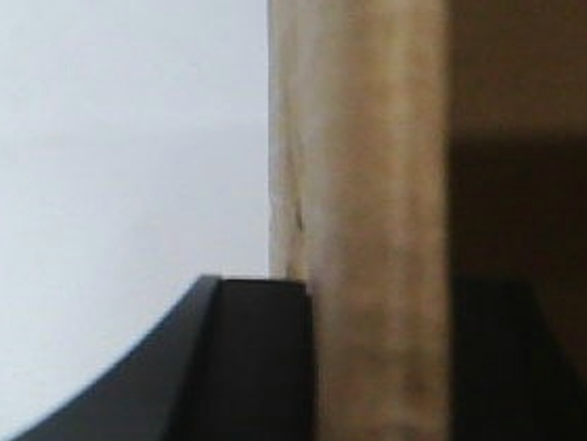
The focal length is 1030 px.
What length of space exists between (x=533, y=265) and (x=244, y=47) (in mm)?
172

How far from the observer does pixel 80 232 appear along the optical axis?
1.356 feet

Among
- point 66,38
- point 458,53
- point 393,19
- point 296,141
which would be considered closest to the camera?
point 393,19

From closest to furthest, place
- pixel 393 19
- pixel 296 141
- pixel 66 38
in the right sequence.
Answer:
1. pixel 393 19
2. pixel 296 141
3. pixel 66 38

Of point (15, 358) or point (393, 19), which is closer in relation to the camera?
point (393, 19)

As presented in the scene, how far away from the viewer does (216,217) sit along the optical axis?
0.418 metres

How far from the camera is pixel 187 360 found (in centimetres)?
9.5

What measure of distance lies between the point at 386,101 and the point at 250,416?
3.0 centimetres

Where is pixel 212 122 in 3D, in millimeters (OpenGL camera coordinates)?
(-33, 40, -427)

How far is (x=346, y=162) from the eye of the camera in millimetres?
80

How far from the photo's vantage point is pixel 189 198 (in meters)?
0.419

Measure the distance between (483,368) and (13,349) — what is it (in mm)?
332

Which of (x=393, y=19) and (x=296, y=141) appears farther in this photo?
(x=296, y=141)

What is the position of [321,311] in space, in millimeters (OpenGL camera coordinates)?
(2, -8, -91)

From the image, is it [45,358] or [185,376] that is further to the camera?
[45,358]

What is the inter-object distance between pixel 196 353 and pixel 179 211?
0.323m

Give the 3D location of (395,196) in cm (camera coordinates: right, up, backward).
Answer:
(0.8, 0.2, -7.7)

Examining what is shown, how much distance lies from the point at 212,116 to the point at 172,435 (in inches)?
13.82

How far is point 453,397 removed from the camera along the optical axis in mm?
89

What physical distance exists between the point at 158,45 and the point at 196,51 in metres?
0.016

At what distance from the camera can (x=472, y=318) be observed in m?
0.100

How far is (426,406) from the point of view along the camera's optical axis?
7.8 centimetres

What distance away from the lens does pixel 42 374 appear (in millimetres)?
400
